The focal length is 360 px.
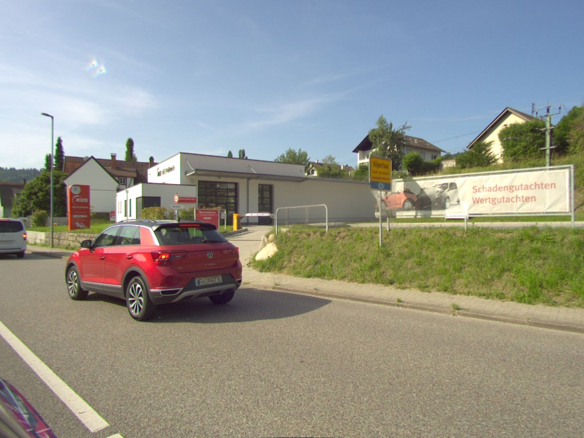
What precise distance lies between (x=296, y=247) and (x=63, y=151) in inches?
2863

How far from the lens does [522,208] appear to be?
25.2 ft

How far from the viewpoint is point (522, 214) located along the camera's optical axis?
766 cm

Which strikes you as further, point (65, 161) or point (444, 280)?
point (65, 161)

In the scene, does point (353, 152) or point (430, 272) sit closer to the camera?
point (430, 272)

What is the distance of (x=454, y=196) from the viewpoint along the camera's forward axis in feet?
28.0

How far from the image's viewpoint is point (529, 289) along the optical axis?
20.7 feet

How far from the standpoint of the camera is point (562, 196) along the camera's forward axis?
7.25 m

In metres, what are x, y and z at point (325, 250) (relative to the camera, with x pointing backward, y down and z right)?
(-9.92, 0.84, 0.93)

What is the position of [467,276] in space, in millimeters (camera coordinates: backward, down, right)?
(-7181, 1111, 3513)

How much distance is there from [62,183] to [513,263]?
2151 inches

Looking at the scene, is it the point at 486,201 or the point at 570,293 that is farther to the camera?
the point at 486,201

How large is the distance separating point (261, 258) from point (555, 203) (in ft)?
20.4

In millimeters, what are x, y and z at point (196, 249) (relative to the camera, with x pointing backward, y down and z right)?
(-5071, 407, -1308)

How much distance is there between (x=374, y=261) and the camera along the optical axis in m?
8.67

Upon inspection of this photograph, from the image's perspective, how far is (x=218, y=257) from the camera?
5.12 metres

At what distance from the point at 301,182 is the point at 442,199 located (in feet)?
96.1

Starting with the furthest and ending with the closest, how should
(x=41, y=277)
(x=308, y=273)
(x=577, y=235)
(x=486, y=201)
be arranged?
(x=41, y=277) → (x=308, y=273) → (x=486, y=201) → (x=577, y=235)

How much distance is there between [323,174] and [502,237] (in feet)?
201

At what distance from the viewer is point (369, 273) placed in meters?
8.41

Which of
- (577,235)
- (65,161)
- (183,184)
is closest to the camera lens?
(577,235)

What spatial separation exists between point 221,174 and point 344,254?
76.5ft

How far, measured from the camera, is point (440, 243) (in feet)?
27.0
